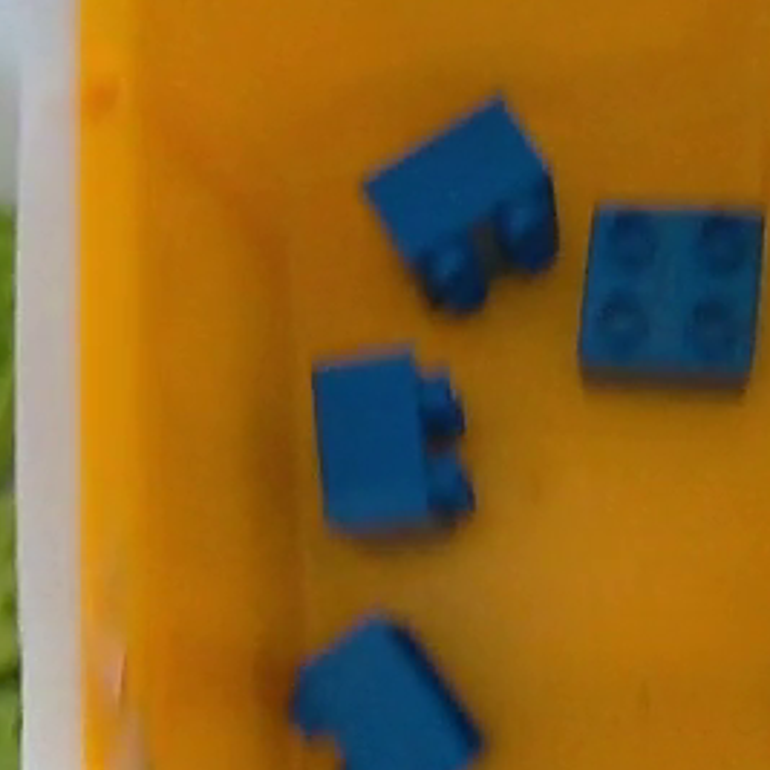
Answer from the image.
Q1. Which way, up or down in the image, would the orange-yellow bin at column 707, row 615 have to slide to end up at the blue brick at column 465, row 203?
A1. Up

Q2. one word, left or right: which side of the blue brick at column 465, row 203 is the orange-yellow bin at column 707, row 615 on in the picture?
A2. Right

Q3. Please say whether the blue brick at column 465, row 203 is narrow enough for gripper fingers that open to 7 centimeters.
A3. Yes

